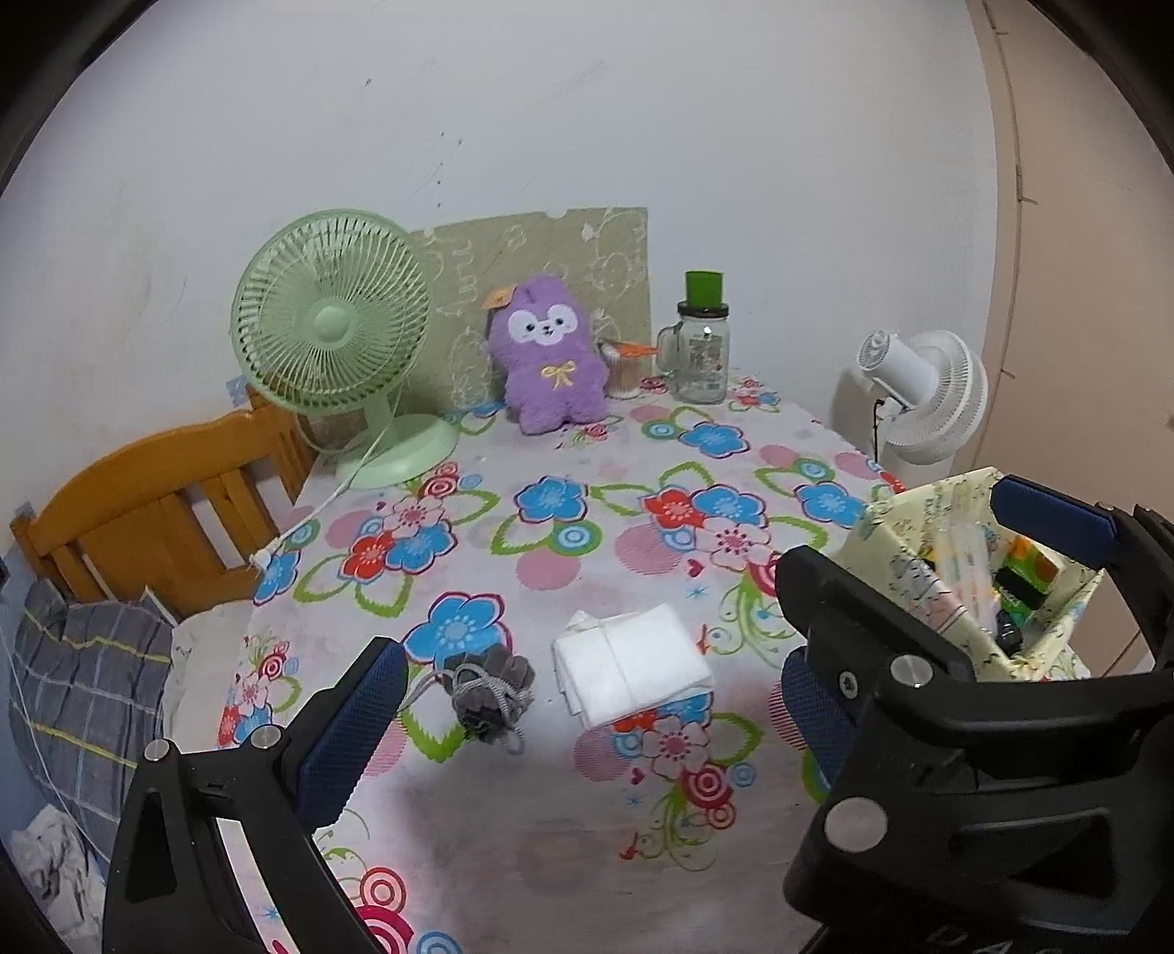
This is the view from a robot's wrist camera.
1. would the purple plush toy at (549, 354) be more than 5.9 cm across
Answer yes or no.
Yes.
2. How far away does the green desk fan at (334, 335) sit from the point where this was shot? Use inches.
About 13.9 in.
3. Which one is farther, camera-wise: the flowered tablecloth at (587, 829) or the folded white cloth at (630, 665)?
The folded white cloth.
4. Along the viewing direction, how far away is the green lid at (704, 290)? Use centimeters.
About 53.7 cm.
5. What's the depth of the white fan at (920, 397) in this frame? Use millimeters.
About 680 mm.
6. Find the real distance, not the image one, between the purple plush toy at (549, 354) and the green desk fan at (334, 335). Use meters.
About 0.272 m.
